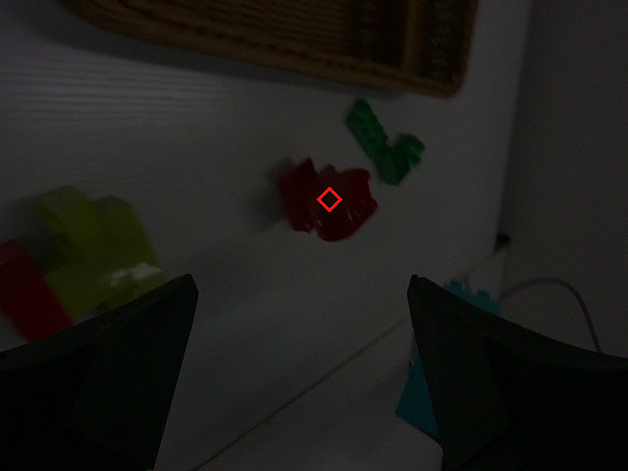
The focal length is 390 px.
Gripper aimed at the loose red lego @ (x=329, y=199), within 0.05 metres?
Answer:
no
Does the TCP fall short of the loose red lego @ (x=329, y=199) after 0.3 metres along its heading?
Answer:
no
